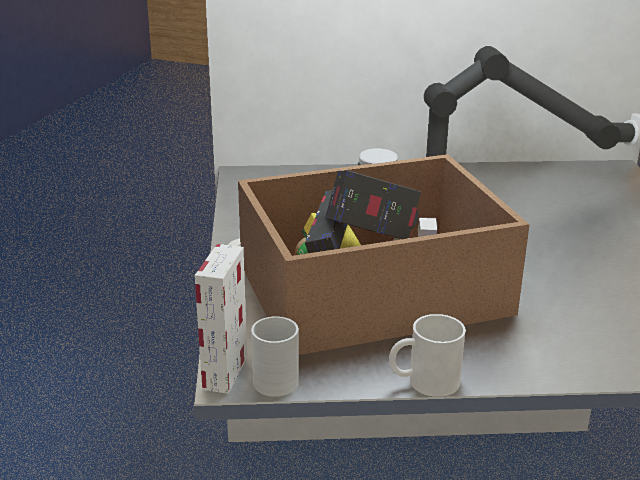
Give the depth of the block at pixel x=427, y=227 relative to the camera. Answer in m. No need to be exact.
1.5 meters.

Please report the distance between the lens and the spot at pixel x=268, y=258. Answer in m. No need to be exact.
1.4 meters.

Does the spot at pixel x=426, y=232 or the box at pixel x=221, y=317 sit farther from the camera?
The spot at pixel x=426, y=232.

Checking: how far is the mug at pixel x=433, y=357 from my camera right now (m)? No need to be exact.
1.3 meters.

depth from camera for the spot at pixel x=255, y=428
Answer in m. No need to be exact.
2.4 meters.

